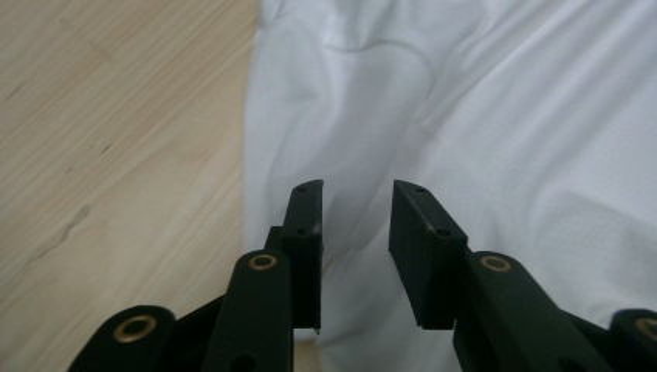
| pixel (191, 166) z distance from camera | 156 millimeters |
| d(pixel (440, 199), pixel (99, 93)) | 175 millimeters |
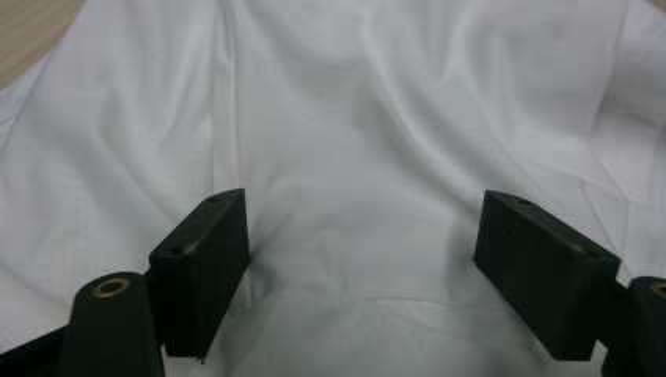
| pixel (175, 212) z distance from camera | 111 millimeters |
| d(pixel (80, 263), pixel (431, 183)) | 113 millimeters |
